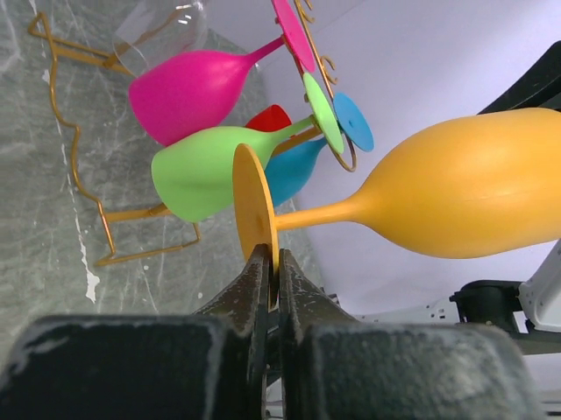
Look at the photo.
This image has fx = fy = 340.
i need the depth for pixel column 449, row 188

15.7 cm

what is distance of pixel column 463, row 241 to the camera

17.2 cm

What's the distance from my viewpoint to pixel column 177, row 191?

32.0 cm

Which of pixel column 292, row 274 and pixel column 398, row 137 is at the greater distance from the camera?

pixel column 398, row 137

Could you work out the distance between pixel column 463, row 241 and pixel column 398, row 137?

72.3 cm

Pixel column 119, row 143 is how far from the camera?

52.8 cm

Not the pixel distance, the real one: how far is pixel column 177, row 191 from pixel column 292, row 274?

23.2 cm

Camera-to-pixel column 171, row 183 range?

31.9 cm

